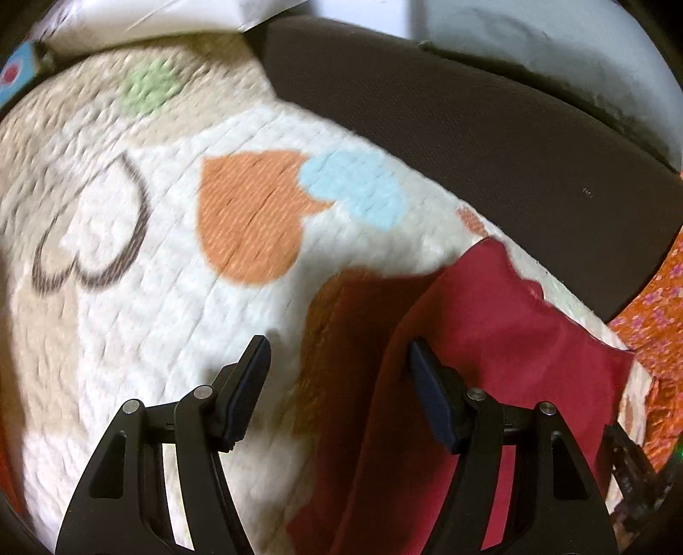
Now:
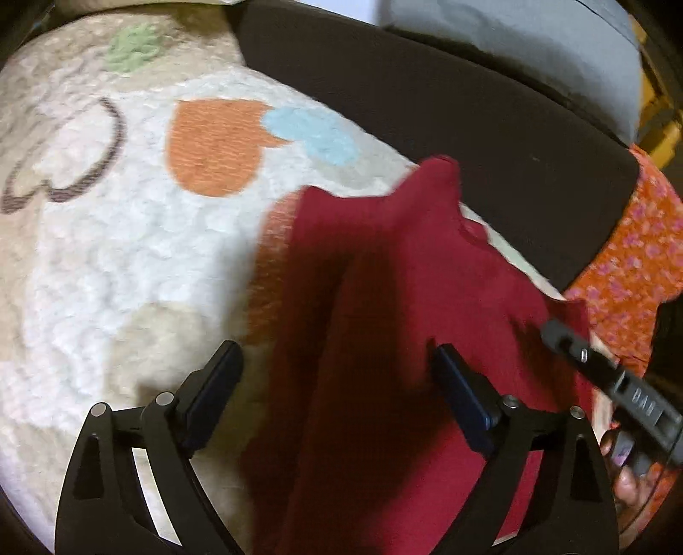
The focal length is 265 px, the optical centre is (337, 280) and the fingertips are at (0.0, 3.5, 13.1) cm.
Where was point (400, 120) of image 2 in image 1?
[447, 154]
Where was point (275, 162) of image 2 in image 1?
[316, 234]
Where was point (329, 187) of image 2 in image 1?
[376, 261]
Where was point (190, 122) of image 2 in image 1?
[218, 189]
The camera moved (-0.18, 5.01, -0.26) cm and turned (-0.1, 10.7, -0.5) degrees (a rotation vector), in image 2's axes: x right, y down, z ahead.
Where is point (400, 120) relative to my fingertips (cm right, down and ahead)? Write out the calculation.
In image 1: (447, 154)
Lens distortion: too large to triangulate
Estimated depth ~ 24.6 cm
Right of the camera ~ 6.9 cm
Down from the camera ~ -17.6 cm
From the fingertips = (right, down, depth) - fingertips = (6.9, -17.6, 24.6) - (0.0, 3.5, 13.1) = (6.9, -21.1, 11.5) cm
Between the fingers? no
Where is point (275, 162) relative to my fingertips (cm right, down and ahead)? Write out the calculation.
In image 1: (316, 234)
Lens distortion: too large to triangulate
Estimated depth ~ 16.2 cm
Right of the camera ~ -4.2 cm
Down from the camera ~ -8.0 cm
From the fingertips = (right, down, depth) - fingertips = (-4.2, -8.0, 16.2) - (0.0, 3.5, 13.1) = (-4.2, -11.5, 3.1) cm
Between the fingers? no
